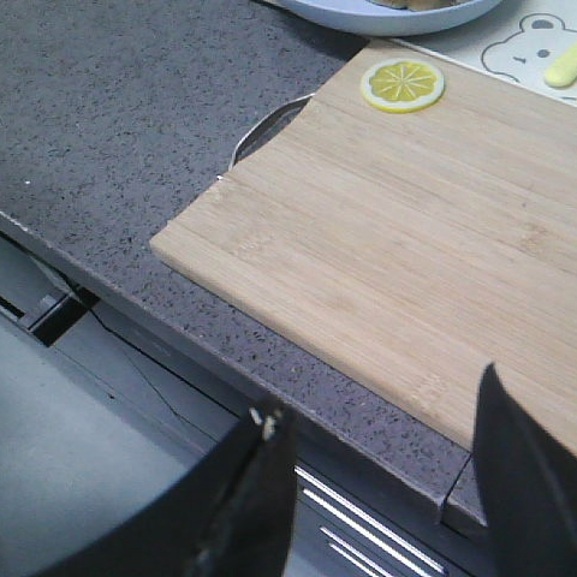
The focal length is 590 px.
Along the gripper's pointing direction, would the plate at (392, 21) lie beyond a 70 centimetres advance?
No.

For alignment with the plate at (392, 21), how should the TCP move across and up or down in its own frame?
Right 1.1 centimetres, then up 9.1 centimetres.

